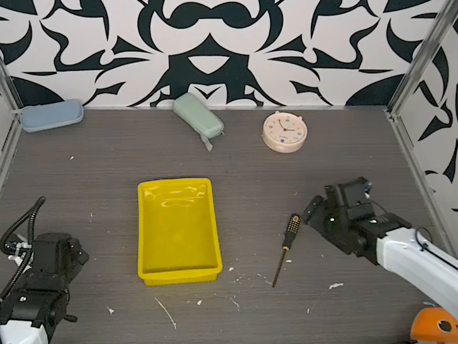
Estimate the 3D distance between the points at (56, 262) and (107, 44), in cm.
66.5
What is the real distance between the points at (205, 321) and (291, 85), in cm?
73.0
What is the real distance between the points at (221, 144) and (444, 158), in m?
0.584
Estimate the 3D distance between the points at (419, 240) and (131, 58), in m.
0.856
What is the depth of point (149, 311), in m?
0.854
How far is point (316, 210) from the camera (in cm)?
81.4
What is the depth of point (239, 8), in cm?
102.3
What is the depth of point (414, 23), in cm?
105.5
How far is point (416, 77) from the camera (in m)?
1.162
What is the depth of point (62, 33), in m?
1.078
